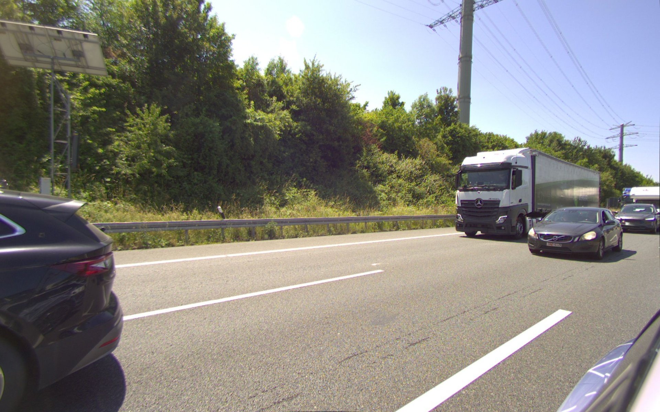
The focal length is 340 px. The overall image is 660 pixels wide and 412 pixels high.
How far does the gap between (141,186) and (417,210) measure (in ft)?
54.9

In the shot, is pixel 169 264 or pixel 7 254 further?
pixel 169 264

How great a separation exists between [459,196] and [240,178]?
11.3 m

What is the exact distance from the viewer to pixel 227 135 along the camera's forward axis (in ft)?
65.5

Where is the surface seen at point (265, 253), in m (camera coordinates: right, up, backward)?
(-1.68, -1.40, -9.58)

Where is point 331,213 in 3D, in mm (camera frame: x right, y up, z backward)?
(311, -525, -16732)

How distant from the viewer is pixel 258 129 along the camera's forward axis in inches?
816

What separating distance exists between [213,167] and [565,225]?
14892mm

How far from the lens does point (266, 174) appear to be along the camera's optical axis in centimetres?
2041

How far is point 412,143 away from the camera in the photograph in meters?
34.4

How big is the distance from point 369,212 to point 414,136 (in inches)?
658

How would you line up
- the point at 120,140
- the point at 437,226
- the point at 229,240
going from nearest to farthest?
the point at 229,240 → the point at 120,140 → the point at 437,226

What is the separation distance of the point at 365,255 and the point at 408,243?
363 cm

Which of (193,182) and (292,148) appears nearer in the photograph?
(193,182)

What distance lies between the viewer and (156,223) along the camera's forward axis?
11.3 meters

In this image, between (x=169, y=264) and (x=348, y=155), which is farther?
(x=348, y=155)

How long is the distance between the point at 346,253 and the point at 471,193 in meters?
8.21

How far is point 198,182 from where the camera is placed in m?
16.4

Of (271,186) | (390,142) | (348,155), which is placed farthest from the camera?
(390,142)

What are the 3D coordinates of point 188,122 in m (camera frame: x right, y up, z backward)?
(-6.72, 3.76, -16.76)

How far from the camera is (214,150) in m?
17.4

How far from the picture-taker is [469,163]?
15.6 m

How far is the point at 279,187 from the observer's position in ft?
65.7
